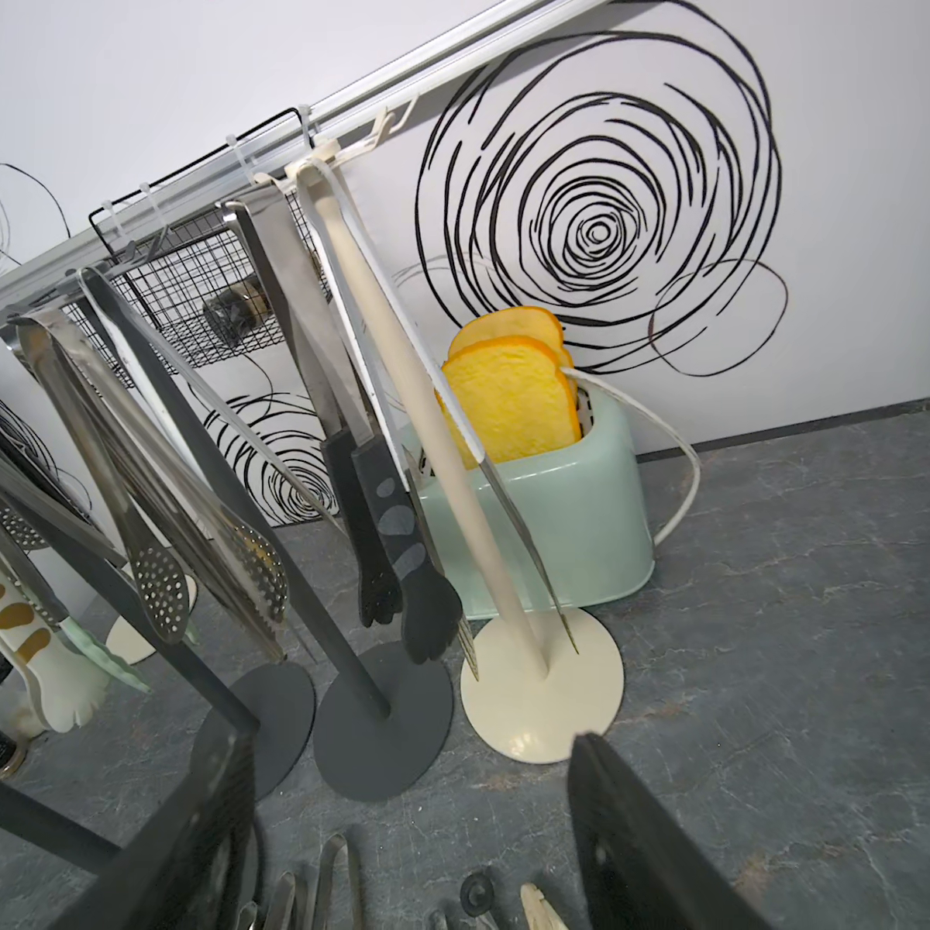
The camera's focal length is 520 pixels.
Operator: Tell me the distance between the camera and the yellow bread slice at (521, 321). A rough figure will do.
Robot: 422 mm
Operator: Is the yellow bread slice at (521, 321) rightward of where the gripper currently is?
Robot: yes
